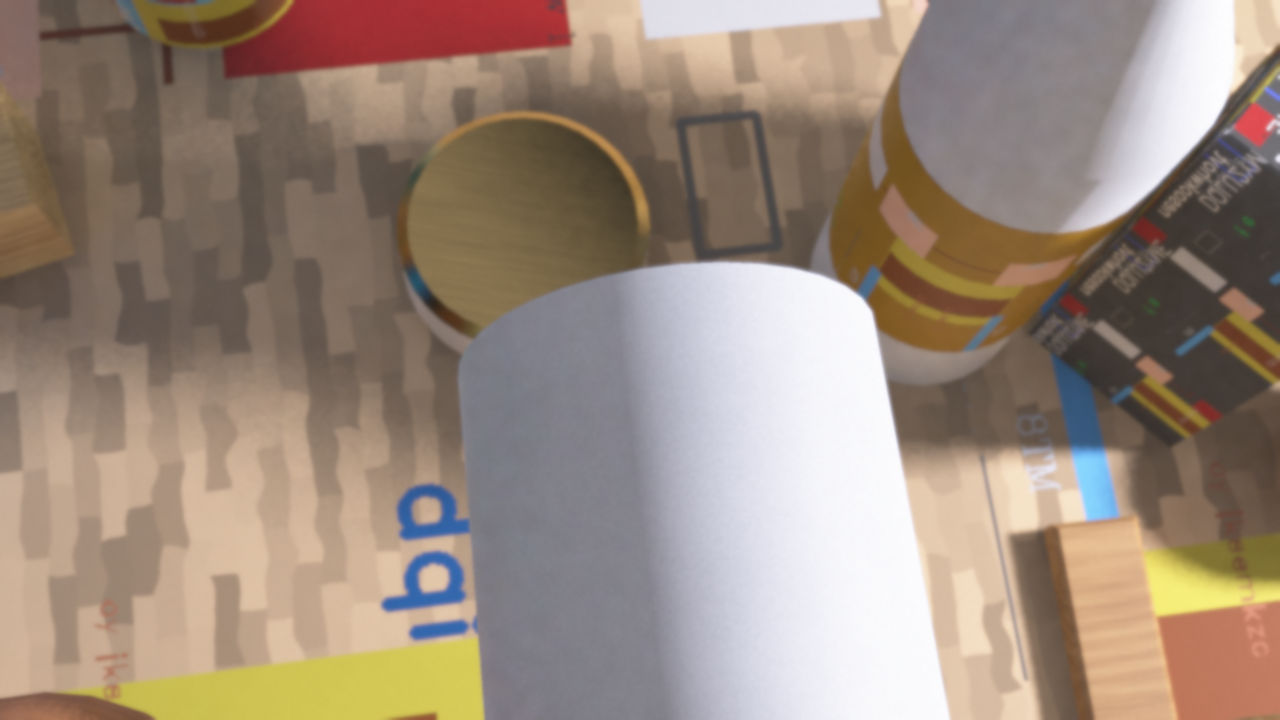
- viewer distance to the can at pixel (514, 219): 53.6cm
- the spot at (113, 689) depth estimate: 52.0cm
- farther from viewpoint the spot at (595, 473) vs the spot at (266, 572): the spot at (266, 572)
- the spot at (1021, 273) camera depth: 45.2cm
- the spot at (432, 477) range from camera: 54.6cm
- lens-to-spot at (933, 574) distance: 54.6cm
